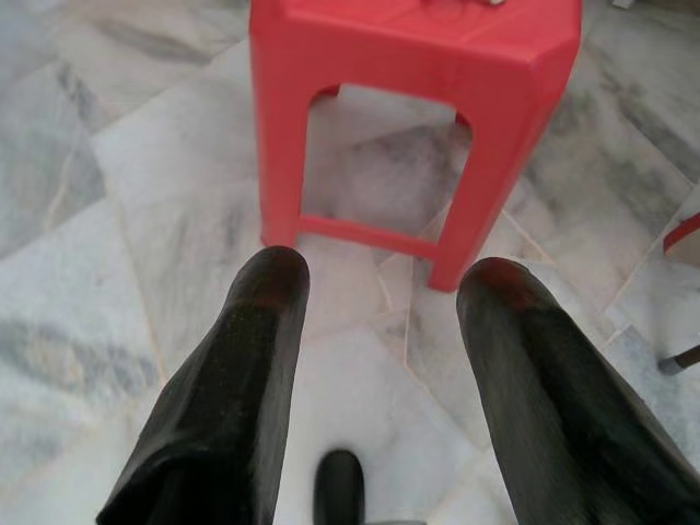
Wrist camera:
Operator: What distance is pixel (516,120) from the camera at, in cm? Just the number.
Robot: 37.9
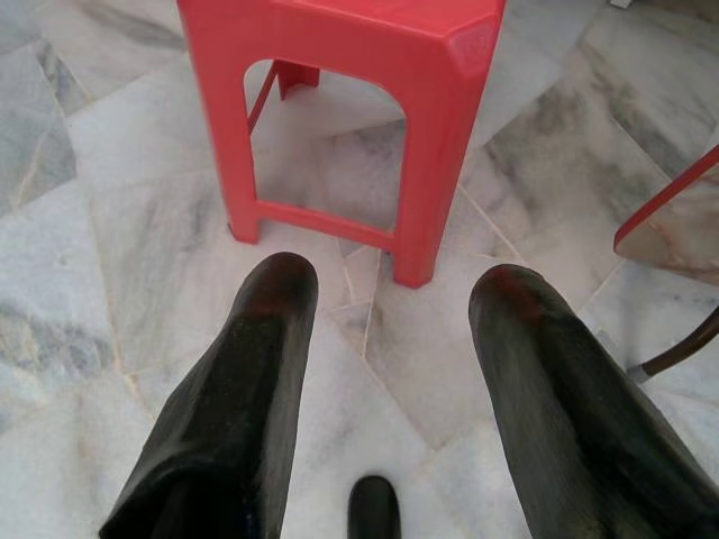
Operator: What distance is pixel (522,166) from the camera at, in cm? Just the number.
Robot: 83.4
